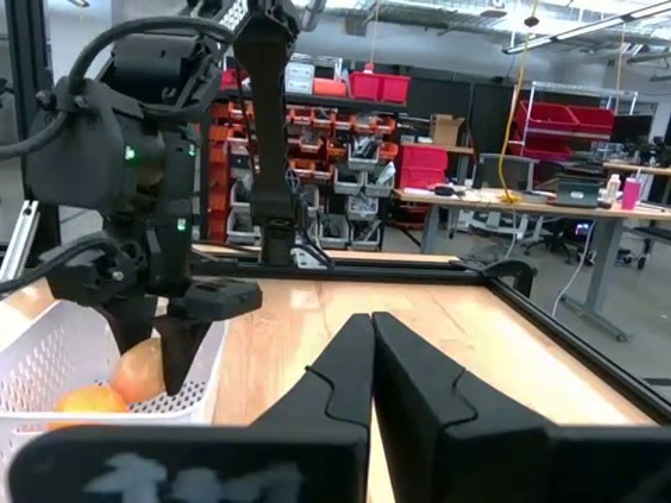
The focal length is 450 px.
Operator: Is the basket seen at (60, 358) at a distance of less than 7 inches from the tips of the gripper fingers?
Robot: no
